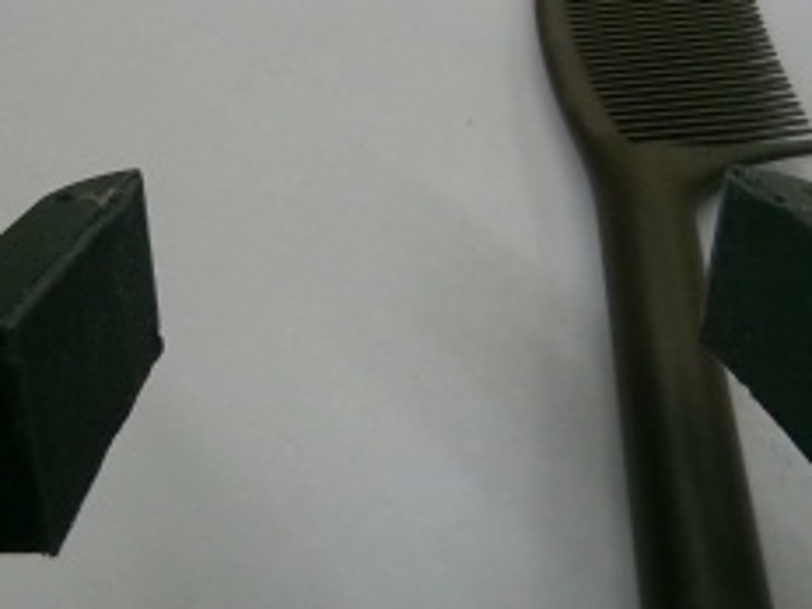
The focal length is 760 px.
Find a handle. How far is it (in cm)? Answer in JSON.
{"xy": [701, 565], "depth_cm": 11.4}
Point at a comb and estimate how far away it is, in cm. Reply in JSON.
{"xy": [680, 106], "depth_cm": 16.5}
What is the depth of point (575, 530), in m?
0.132
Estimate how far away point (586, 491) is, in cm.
13.5
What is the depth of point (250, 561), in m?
0.146
